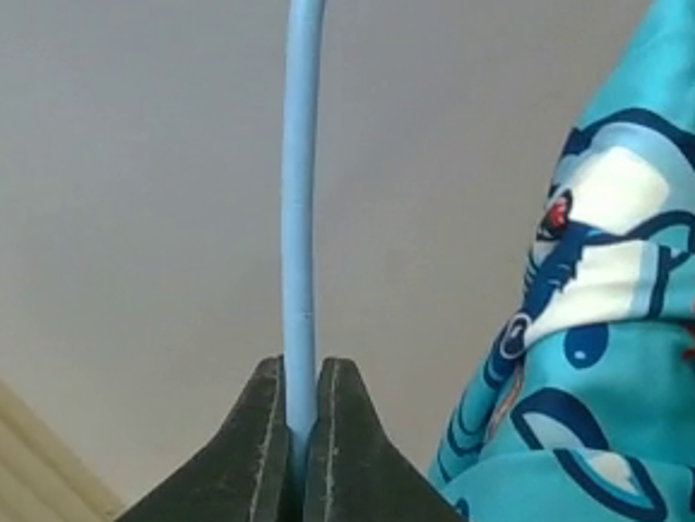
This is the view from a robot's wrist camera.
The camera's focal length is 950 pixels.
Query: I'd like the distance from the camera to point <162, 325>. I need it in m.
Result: roughly 0.392 m
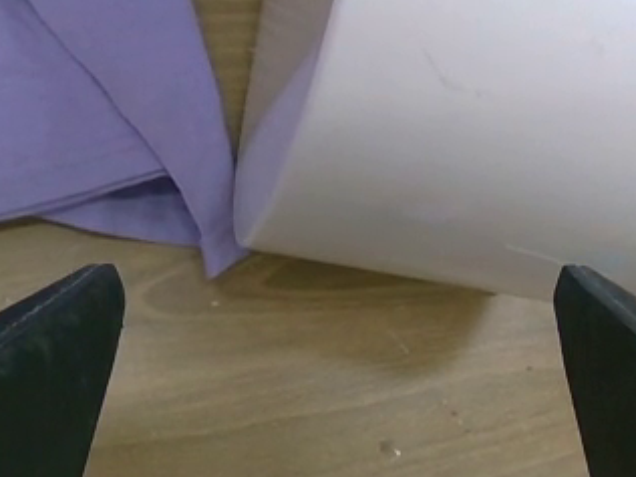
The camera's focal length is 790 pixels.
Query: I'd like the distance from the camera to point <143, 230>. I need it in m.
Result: roughly 0.375 m
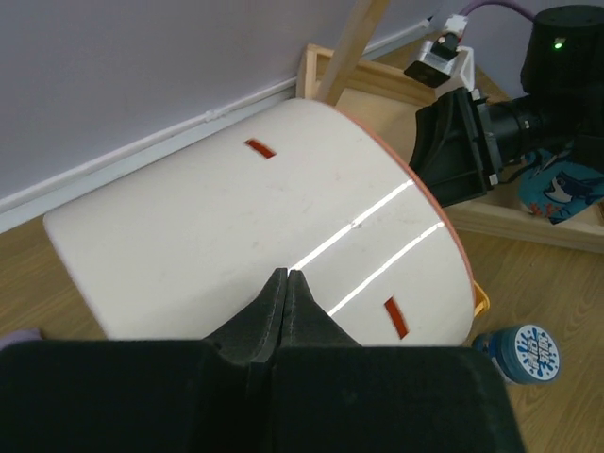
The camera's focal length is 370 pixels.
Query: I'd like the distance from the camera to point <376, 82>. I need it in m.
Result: roughly 0.573 m
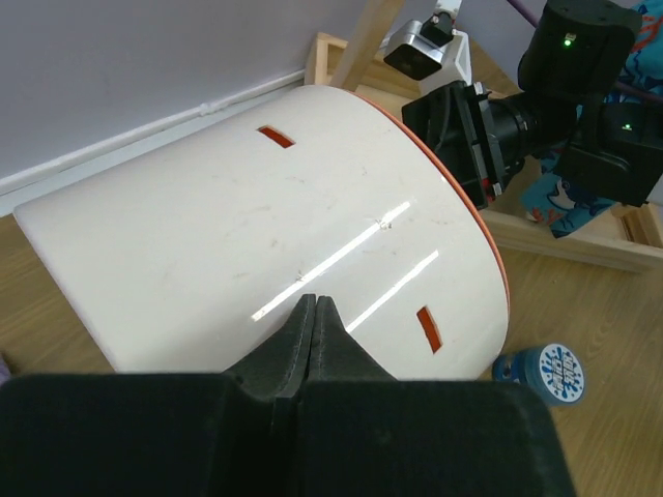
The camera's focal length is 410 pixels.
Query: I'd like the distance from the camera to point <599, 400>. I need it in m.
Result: roughly 0.509 m
